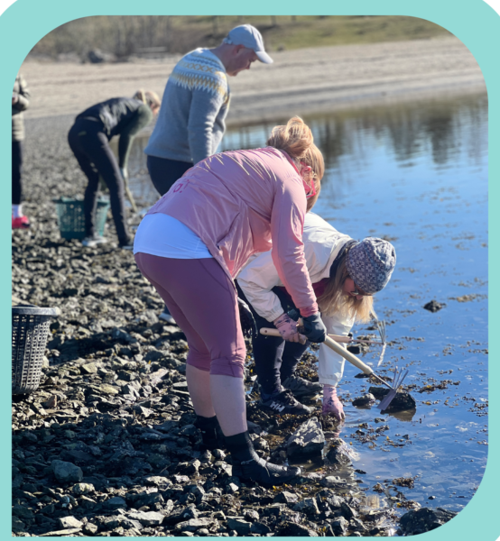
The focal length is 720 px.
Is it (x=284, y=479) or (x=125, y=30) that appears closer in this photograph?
(x=284, y=479)

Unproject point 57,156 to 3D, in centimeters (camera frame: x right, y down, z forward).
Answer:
(-434, -257, 1627)

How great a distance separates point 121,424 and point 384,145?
1183 cm

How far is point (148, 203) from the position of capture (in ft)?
34.8

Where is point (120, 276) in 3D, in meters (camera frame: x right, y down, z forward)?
(-1.18, 0.05, 6.60)

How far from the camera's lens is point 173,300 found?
10.5ft

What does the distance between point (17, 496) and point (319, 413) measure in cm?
167

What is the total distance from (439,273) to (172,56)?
30457 millimetres

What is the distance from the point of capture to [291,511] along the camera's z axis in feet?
9.88

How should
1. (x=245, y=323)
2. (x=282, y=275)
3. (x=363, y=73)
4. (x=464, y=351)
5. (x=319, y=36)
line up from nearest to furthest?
(x=282, y=275), (x=245, y=323), (x=464, y=351), (x=363, y=73), (x=319, y=36)

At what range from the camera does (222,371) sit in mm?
3050

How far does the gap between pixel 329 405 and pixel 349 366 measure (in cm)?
83

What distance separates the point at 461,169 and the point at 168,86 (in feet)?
25.1

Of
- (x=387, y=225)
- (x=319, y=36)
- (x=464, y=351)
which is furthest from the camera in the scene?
(x=319, y=36)

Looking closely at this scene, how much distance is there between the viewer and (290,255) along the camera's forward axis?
303 cm

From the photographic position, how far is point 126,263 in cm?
701

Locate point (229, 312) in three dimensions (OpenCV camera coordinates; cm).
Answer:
(-8, 17, 300)

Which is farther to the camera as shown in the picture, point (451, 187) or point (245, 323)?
point (451, 187)

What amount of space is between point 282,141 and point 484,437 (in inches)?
73.5

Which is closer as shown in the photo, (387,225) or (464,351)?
(464,351)

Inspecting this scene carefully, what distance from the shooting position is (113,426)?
375 cm

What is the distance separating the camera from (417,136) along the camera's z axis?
15358 millimetres

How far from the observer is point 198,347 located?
335 cm
